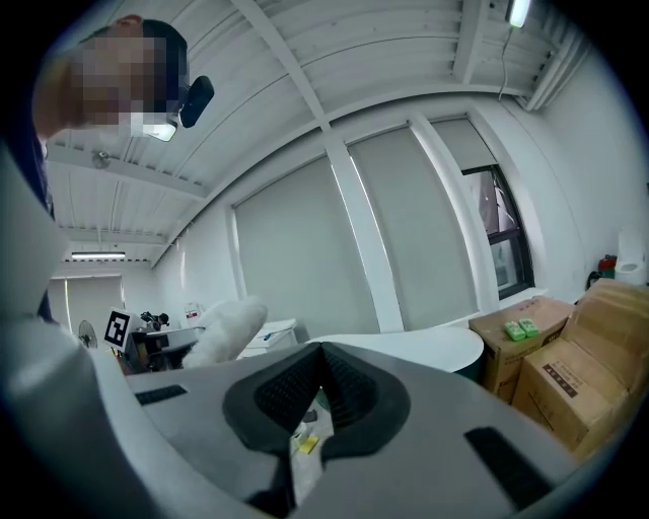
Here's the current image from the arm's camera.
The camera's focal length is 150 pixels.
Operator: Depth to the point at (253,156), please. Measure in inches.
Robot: Roughly 55.9 in from the viewpoint.
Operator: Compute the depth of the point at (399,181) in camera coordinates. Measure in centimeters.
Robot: It's roughly 128.8 cm from the lens.
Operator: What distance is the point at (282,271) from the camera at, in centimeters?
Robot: Maybe 167.3 cm.
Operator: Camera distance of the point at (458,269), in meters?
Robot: Maybe 1.125 m.
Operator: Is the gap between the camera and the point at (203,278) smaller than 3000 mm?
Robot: Yes
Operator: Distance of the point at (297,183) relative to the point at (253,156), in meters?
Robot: Around 0.606 m.
